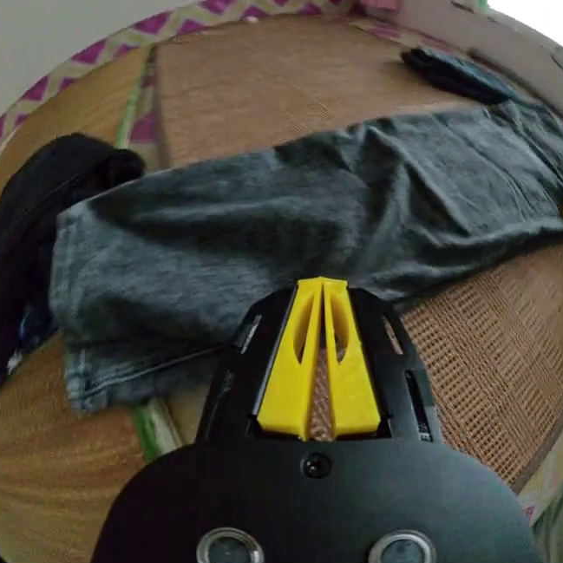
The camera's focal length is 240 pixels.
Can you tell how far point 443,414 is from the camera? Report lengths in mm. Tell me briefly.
The camera is separated from point 443,414 by 158mm.
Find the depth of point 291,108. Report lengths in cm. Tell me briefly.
In this image, the depth of point 291,108 is roughly 35.0cm.
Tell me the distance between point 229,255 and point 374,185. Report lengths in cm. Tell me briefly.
From point 229,255 to point 374,185 it is 18.3cm.
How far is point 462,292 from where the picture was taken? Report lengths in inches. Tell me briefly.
From where the picture was taken, point 462,292 is about 8.0in away.
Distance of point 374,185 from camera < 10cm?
no
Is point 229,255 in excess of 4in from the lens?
yes
